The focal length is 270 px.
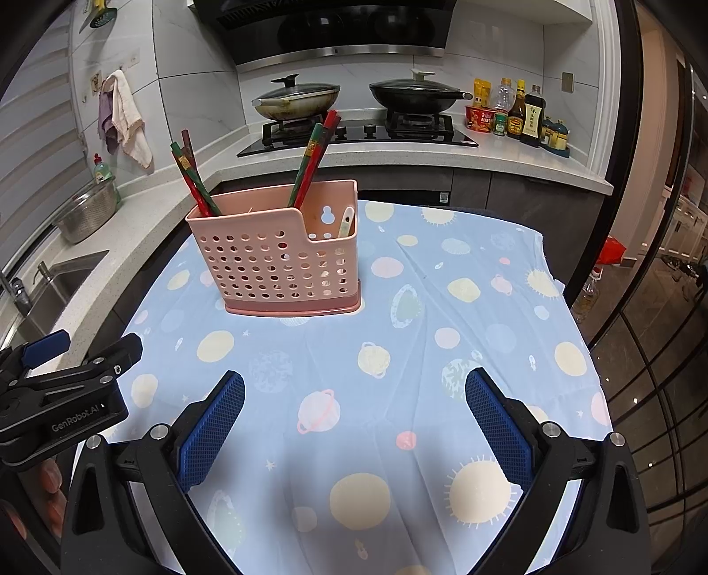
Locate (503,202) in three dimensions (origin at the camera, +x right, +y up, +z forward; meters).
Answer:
(0.455, 0.292, 0.720)

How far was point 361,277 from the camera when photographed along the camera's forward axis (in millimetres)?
382

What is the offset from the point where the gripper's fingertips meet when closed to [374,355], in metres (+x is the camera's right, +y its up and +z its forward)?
(0.019, -0.026, 0.161)

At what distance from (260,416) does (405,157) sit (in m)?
0.669

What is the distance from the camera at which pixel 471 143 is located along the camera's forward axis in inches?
26.97

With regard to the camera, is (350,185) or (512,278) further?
(512,278)

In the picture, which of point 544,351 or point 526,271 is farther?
point 526,271

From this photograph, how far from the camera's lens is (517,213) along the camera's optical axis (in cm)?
74.0

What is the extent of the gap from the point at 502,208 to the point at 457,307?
23.49 inches

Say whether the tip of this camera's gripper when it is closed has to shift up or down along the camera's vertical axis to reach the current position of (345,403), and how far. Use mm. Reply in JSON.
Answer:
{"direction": "down", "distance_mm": 66}

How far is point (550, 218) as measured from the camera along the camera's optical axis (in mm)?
735

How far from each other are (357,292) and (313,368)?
0.346ft

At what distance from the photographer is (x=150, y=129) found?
1.787 feet

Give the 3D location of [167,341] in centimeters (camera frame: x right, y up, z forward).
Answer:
(-25.9, -6.1, 31.0)

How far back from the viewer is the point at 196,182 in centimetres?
25.8

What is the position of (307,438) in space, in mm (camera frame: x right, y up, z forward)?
(-45, -131, 229)

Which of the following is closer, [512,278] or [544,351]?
[544,351]

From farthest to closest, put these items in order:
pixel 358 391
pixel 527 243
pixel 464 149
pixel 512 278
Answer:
1. pixel 464 149
2. pixel 527 243
3. pixel 512 278
4. pixel 358 391

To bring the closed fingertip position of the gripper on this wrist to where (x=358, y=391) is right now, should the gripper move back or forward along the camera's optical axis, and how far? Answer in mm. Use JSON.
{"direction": "forward", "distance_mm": 132}

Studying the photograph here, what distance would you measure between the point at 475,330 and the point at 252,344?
0.267 meters

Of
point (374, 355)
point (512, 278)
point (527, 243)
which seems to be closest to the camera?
point (374, 355)

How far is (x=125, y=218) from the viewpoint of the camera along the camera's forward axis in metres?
0.526

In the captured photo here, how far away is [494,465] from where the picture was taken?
19.4 cm

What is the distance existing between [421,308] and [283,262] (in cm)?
17.3

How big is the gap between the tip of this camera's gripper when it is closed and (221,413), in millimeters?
67

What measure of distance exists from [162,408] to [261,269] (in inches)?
8.14

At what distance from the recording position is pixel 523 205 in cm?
71.7
